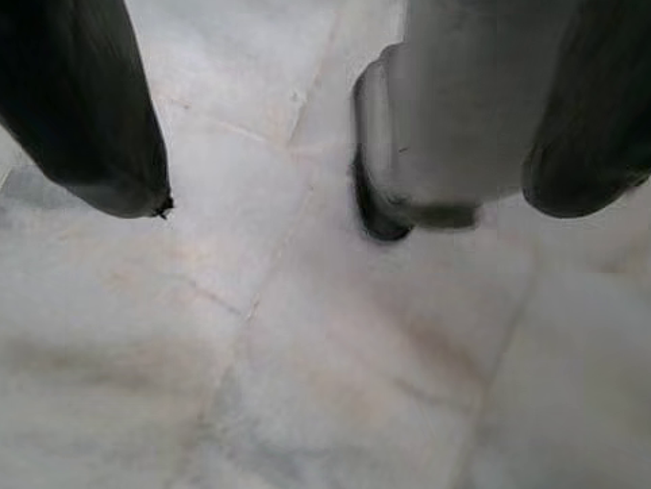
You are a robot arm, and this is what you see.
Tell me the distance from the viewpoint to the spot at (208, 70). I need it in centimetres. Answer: 60.1
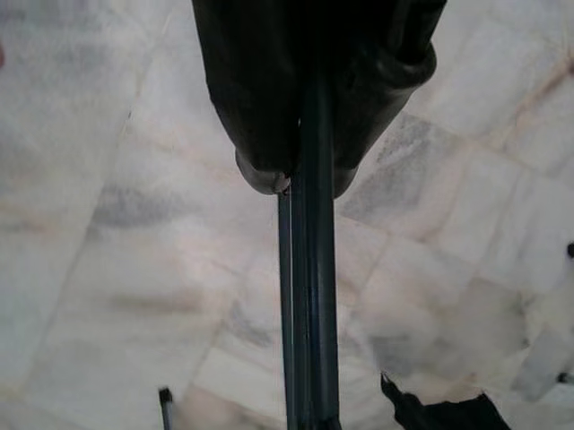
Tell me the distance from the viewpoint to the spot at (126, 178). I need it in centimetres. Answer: 65.4
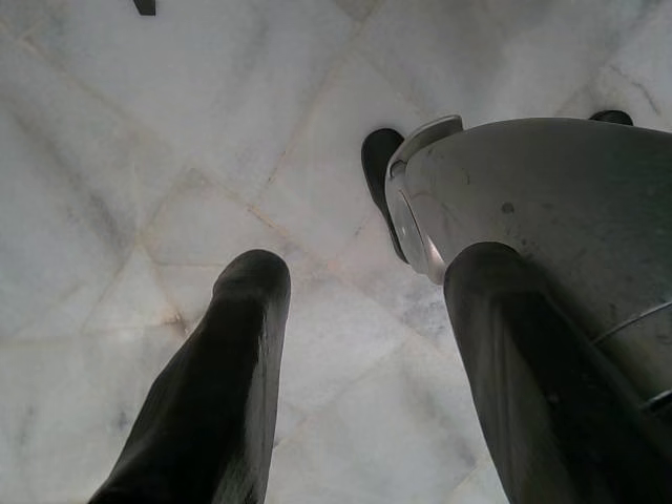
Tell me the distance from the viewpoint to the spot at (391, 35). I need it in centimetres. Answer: 52.9
